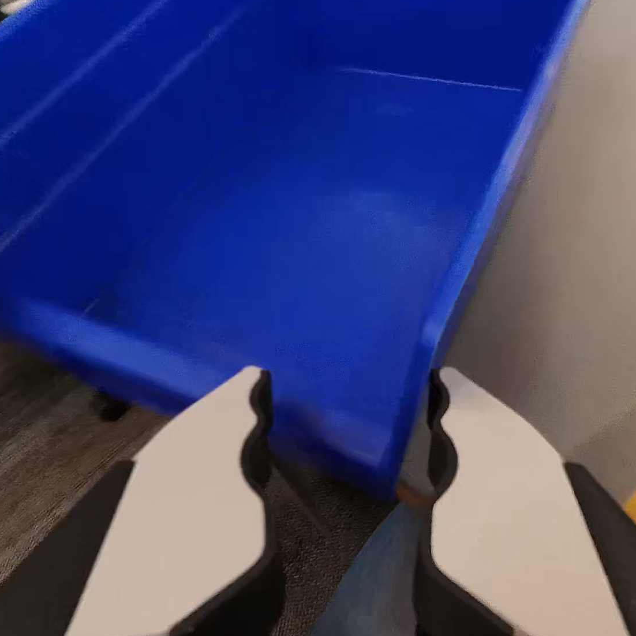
1. Need the closer of the surface at (603, 468) and the surface at (288, 249) to the camera.
The surface at (603, 468), by the look of it.
2. Need the closer of the surface at (298, 33) and the surface at (507, 53) to the camera.
The surface at (507, 53), by the look of it.
3. Need the closer of the surface at (403, 613) and the surface at (50, 363) to the camera.
The surface at (403, 613), by the look of it.
4. What's the camera's distance to the surface at (83, 608)?
Depth: 60 mm.
5. Determine the distance from the surface at (403, 613) to the surface at (288, 249).
Roughly 209 mm.
